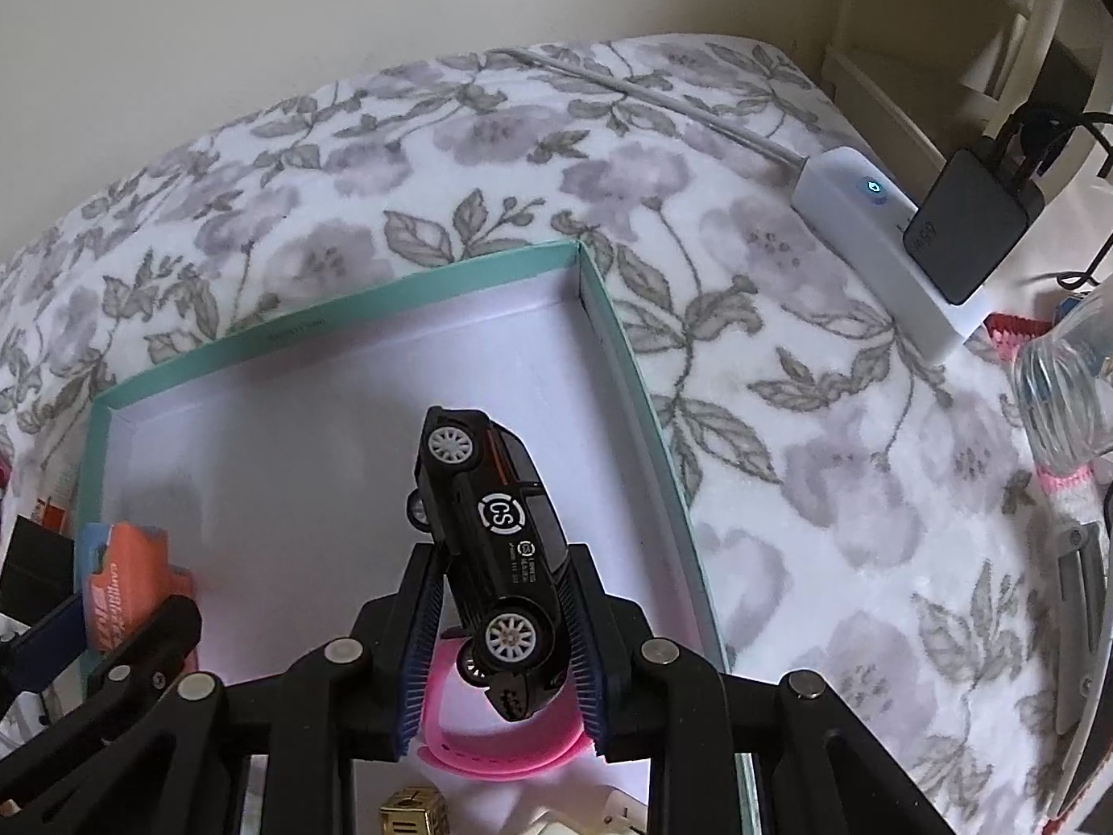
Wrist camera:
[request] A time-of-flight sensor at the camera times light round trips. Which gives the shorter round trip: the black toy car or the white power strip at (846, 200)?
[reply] the black toy car
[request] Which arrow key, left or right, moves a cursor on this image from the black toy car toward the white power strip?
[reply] right
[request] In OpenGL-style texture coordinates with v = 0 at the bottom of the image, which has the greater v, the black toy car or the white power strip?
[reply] the white power strip
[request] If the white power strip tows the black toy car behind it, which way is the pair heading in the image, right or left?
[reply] right
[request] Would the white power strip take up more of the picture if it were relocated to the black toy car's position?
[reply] yes
